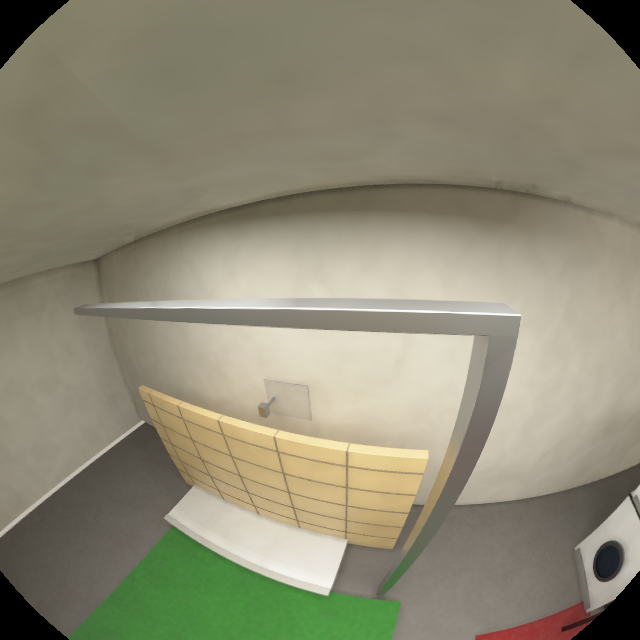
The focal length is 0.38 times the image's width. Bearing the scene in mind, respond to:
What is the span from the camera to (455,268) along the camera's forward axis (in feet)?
3.917

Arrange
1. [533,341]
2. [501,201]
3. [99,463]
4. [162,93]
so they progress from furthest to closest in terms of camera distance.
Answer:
[99,463], [533,341], [501,201], [162,93]

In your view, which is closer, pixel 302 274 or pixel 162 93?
pixel 162 93

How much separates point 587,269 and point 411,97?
158.6cm

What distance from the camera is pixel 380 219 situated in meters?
1.250

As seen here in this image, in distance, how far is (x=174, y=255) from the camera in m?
1.799

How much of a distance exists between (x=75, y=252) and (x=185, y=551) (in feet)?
9.710

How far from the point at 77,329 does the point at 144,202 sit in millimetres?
2807

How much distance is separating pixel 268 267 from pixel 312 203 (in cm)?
50.1

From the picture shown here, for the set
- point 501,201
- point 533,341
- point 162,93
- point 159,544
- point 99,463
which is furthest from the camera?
point 99,463

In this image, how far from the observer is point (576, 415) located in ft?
3.537

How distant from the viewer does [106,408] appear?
2.509 m

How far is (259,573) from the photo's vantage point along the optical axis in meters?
1.144

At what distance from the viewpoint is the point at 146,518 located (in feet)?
4.942

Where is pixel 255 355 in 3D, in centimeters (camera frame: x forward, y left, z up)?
(180.3, 49.0, -26.9)

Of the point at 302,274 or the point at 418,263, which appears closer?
the point at 418,263

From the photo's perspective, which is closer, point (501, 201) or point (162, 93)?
point (162, 93)

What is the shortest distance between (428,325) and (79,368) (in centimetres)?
395.6

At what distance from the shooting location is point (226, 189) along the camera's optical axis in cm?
104.7

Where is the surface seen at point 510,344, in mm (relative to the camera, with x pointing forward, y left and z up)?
(337, -334, -43)

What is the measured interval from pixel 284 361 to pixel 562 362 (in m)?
2.023

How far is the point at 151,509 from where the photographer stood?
163.8 centimetres

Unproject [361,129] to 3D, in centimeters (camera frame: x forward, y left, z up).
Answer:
(54.4, -11.8, 54.3)
